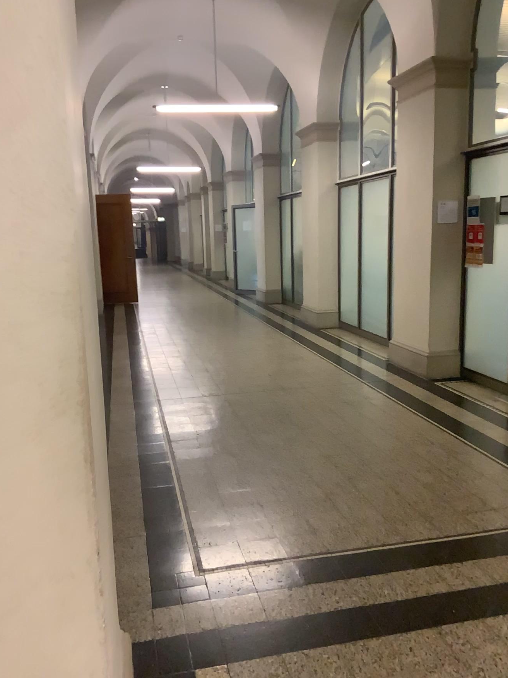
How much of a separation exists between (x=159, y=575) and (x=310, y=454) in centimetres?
169

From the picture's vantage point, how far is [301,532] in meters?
3.11

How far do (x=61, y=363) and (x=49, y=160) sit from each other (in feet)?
1.11

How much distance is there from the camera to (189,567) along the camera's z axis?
2797 millimetres

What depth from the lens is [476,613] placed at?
2.43 metres

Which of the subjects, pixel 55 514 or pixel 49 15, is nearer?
pixel 49 15

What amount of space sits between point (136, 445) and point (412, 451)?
1917 mm

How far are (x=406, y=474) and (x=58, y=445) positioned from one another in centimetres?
308

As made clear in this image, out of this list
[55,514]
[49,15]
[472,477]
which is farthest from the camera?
[472,477]

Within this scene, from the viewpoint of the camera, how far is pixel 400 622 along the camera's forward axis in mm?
2383

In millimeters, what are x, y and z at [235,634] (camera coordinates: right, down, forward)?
(-71, 1115, 2343)

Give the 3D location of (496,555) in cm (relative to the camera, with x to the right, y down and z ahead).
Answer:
(111, 99, 284)

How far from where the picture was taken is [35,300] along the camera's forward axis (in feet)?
3.43

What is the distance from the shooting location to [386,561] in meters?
2.82

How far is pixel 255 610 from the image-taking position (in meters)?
2.48

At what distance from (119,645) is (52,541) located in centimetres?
57

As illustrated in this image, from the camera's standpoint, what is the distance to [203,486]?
3693 millimetres

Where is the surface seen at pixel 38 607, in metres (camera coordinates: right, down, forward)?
(-0.39, 0.48, 1.12)

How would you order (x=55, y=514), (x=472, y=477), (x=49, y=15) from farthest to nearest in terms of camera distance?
(x=472, y=477)
(x=55, y=514)
(x=49, y=15)

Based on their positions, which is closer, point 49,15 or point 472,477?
point 49,15

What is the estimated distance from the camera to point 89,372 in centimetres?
115

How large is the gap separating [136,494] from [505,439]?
2.55 m
